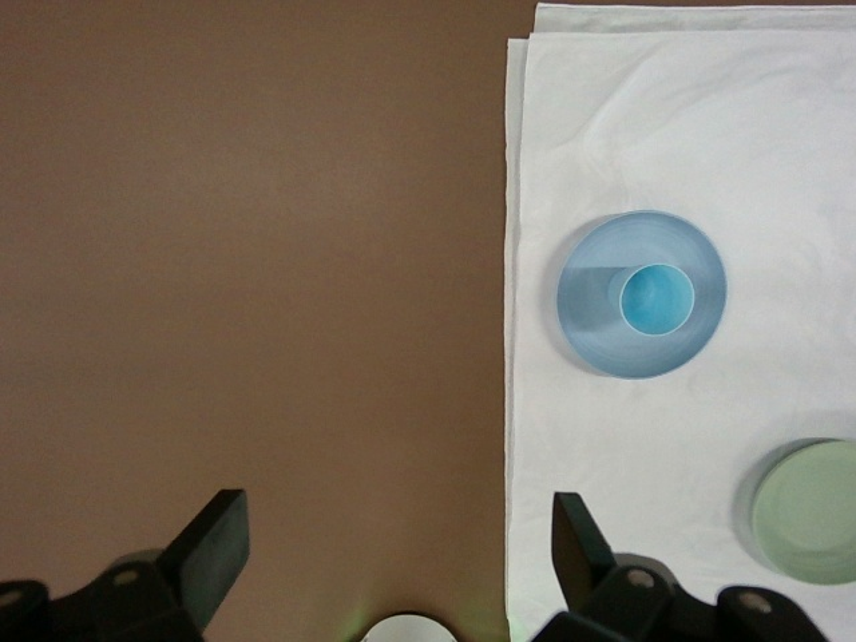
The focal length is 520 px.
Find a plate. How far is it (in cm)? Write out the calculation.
Pixel: (589, 327)
Edge pixels: (557, 294), (725, 294)
Span in the image = 725 − 557 = 168 px
Real span ≈ 19.5 cm
Depth = focal length × real span ÷ span in the image = 520 × 19.5 ÷ 168 = 60.4 cm
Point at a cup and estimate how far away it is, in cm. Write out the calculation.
Pixel: (656, 296)
Edge pixels: (651, 264), (651, 335)
Span in the image = 335 − 264 = 71 px
Real span ≈ 8.1 cm
Depth = focal length × real span ÷ span in the image = 520 × 8.1 ÷ 71 = 59.3 cm
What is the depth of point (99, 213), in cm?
63.1
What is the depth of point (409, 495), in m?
0.681
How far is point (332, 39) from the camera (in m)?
0.582
